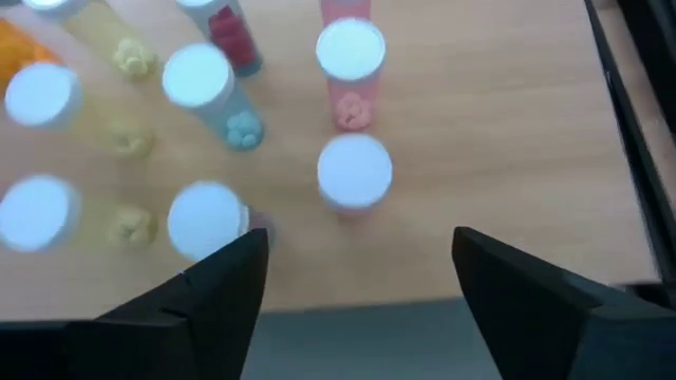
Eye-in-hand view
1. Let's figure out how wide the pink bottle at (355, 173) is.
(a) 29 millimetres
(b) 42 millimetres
a
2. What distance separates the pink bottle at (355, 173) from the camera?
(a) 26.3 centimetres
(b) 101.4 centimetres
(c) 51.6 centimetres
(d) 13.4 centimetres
d
